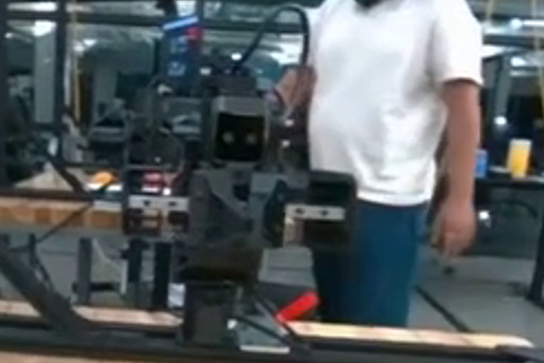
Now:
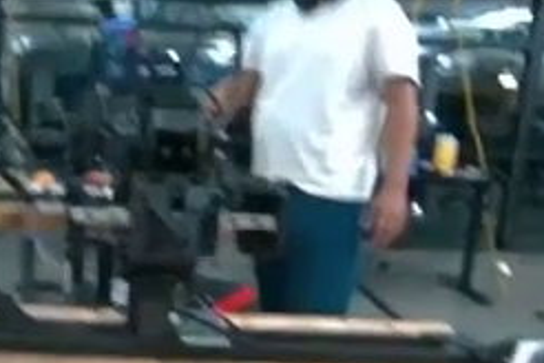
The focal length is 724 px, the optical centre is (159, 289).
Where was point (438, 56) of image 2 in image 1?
[512, 56]
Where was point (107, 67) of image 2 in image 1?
[168, 67]
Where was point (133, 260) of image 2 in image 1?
[192, 260]
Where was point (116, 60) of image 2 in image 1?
[177, 60]
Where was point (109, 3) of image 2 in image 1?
[172, 3]
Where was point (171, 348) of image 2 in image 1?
[228, 356]
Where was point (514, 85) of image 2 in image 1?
out of view
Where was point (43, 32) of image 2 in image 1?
[106, 33]
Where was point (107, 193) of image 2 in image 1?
[164, 192]
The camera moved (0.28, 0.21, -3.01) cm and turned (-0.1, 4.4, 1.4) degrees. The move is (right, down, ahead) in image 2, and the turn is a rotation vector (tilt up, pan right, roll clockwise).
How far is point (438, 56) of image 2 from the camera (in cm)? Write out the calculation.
In image 1: (512, 56)
Lens distortion: small
With the camera's turn undone = (512, 56) rotated by (0.1, -4.4, -1.4) degrees = (440, 55)
Shift in x = 440 - 438 = 2 px, too small to triangulate
Depth by eye ≈ 441.4 cm
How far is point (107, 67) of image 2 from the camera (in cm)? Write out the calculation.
In image 1: (168, 67)
Lens distortion: small
With the camera's turn undone = (168, 67) rotated by (0.1, -4.4, -1.4) degrees = (107, 66)
Shift in y = 66 - 67 = -1 px, too small to triangulate
Depth by eye ≈ 426.0 cm
